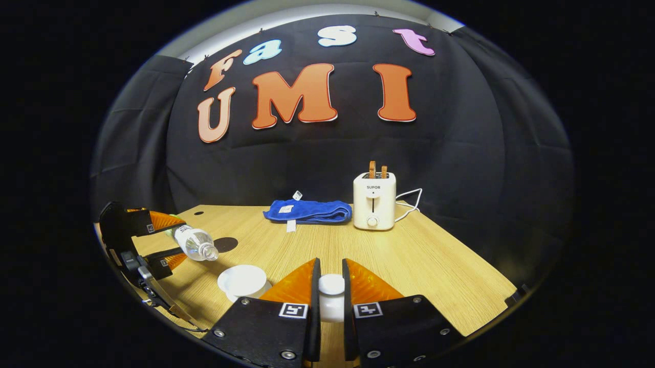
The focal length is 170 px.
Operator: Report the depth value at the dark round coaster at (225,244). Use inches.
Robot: About 15.0in
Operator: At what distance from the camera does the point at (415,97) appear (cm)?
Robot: About 46.8cm
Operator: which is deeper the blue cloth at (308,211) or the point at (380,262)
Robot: The blue cloth at (308,211)
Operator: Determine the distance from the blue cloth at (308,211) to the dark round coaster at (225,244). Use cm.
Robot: About 30.9cm
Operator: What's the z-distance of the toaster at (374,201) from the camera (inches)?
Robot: About 16.6in
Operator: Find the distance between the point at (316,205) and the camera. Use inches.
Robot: About 24.6in
